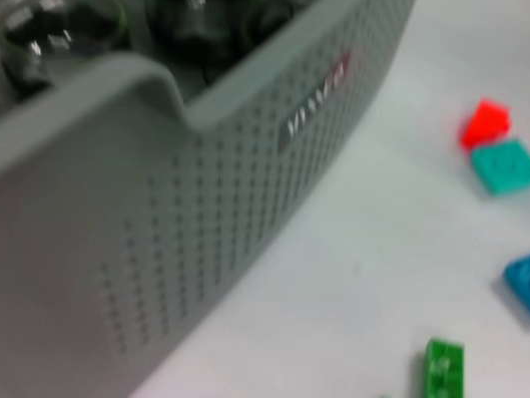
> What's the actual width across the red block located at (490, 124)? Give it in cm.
Approx. 2.1 centimetres
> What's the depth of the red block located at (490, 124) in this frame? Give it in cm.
Approx. 38.7 centimetres
